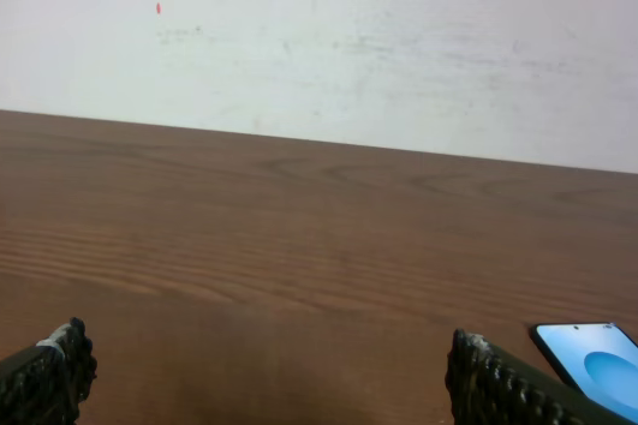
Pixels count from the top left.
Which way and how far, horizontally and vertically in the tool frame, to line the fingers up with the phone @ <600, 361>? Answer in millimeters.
Right by 242 millimeters, down by 151 millimeters
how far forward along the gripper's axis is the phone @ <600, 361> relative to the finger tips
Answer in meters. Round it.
0.14 meters
